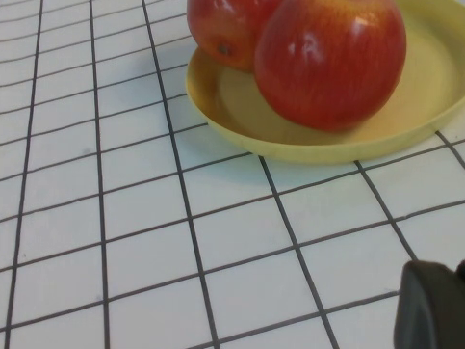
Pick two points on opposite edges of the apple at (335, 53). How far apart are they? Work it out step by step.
Physical size: about 7.5 cm
Opposite edges: (264, 29), (399, 75)
Size in pixels = sqrt((399 - 264)^2 + (75 - 29)^2) = 143 px
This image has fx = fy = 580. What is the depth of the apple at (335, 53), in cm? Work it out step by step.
Distance = focal length * physical size / size in pixels = 580 * 7.5 / 143 = 30.4 cm
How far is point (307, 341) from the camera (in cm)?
24.7
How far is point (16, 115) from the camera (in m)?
0.421
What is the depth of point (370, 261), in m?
0.270
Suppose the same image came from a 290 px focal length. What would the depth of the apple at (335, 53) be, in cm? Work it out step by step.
Distance = focal length * physical size / size in pixels = 290 * 7.5 / 143 = 15.2 cm
